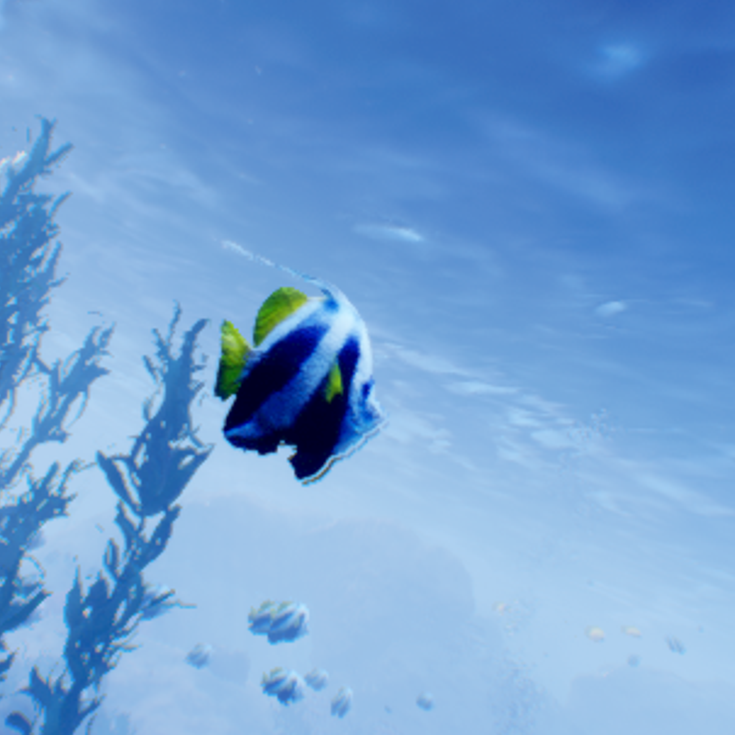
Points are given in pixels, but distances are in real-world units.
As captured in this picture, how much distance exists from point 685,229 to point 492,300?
17.9 ft

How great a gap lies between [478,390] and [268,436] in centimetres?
2206

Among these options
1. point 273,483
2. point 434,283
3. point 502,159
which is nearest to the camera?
point 502,159

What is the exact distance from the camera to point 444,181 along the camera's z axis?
13.9 metres

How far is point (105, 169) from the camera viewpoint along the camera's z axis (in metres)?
18.2

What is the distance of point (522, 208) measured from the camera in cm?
1391

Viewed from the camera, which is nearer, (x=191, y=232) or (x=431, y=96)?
(x=431, y=96)

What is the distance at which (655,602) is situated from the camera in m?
48.9

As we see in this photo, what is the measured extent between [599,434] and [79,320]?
22.1 metres

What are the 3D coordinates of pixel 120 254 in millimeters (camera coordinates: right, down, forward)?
(-7694, -3569, 23548)

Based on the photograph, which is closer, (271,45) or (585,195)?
(271,45)

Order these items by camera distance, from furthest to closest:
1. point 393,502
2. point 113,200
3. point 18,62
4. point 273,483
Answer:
point 273,483, point 393,502, point 113,200, point 18,62

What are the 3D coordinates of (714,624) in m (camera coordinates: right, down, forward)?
(20.49, 15.06, 48.70)

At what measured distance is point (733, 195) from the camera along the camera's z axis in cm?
1177

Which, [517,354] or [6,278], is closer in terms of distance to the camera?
[6,278]

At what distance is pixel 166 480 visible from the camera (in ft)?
26.7

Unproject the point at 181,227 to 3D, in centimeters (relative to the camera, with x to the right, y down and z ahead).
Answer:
(-492, -372, 1997)

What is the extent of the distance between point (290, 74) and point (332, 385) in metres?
11.2

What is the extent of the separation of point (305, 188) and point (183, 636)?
79.8 ft

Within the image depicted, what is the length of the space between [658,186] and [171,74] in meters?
8.51

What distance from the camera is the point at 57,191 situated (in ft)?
67.3

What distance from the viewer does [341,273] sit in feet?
63.1

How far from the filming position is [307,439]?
2.29 meters
